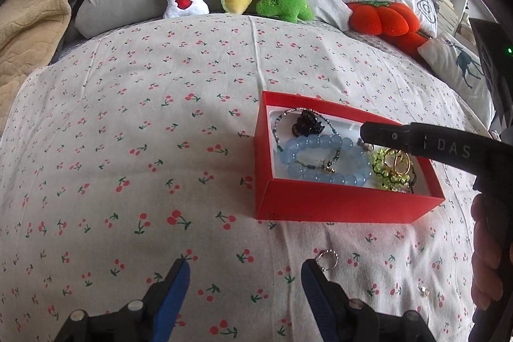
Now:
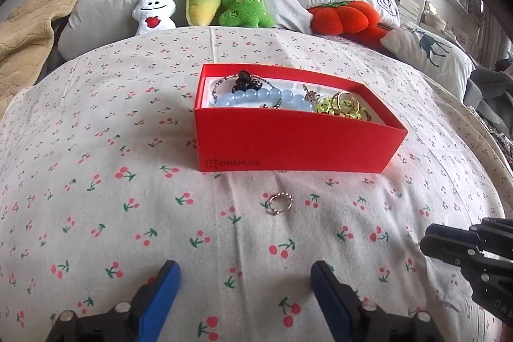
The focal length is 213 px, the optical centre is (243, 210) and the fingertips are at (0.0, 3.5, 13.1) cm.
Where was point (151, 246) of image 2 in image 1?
[214, 301]
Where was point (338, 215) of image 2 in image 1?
[372, 274]
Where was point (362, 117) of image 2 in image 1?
[410, 178]
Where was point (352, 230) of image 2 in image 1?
[379, 287]
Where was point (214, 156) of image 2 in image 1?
[274, 211]
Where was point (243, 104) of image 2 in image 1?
[307, 155]
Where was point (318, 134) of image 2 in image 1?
[374, 204]
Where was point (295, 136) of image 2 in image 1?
[354, 204]
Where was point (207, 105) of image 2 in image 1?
[273, 156]
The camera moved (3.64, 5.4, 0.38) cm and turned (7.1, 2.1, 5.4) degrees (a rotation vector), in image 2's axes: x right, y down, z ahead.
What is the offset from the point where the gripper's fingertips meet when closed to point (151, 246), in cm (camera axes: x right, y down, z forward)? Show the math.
Same point in image 1: (214, 301)
Lens distortion: small
With the camera's turn undone = (214, 301) rotated by (-7.1, -2.1, -5.4) degrees = (214, 338)
Disparity in y = 338 - 246 = 92 px
Pixels from centre = 338 - 210 = 128 px
Depth = (focal length * move down - pixels from centre * move ahead) / disparity = (213 * 5.4 - 128 * 0.38) / 92 = (1150.2 - 48.64) / 92 = 1101.56 / 92 = 12.0 cm
Right of the camera ~ -5.6 cm
Down from the camera ~ 2.2 cm
From the fingertips = (right, down, depth) - fingertips = (-5.6, 2.2, 12.0) - (0.0, 3.5, 13.1) = (-5.6, -1.3, -1.1) cm
Between the fingers? no
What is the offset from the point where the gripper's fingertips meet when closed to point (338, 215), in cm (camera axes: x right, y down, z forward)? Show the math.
Same point in image 1: (372, 274)
Lens distortion: too large to triangulate
Depth by eye ~ 13.6 cm
Right of the camera ~ 6.5 cm
Down from the camera ~ 0.3 cm
From the fingertips = (right, down, depth) - fingertips = (6.5, 0.3, 13.6) - (0.0, 3.5, 13.1) = (6.5, -3.2, 0.5) cm
Between the fingers? no
